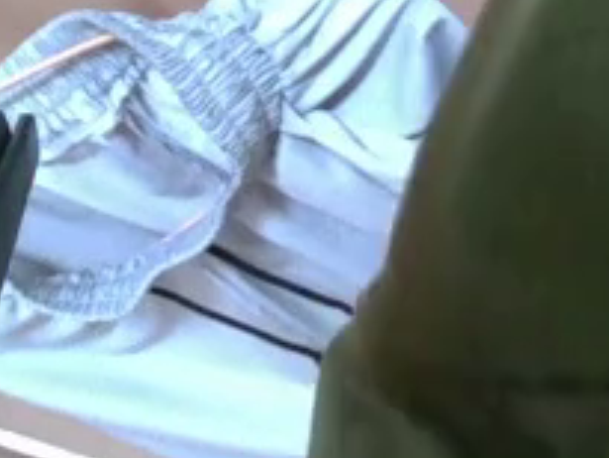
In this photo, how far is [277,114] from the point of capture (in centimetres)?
41.1

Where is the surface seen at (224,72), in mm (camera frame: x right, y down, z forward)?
(-34, -64, 398)

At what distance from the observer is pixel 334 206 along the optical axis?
441 mm

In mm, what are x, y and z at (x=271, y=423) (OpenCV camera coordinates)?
(-24, 132, 668)

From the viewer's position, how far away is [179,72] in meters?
0.39

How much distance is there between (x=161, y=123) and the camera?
0.47 m

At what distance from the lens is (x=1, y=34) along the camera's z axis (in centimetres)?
79.0

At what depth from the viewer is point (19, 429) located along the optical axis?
0.81m

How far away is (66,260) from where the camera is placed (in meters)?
0.56

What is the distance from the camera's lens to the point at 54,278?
0.54 meters

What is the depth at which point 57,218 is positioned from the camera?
0.55 meters

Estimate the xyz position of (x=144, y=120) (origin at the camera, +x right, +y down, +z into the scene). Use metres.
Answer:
(-0.080, -0.054, 0.478)
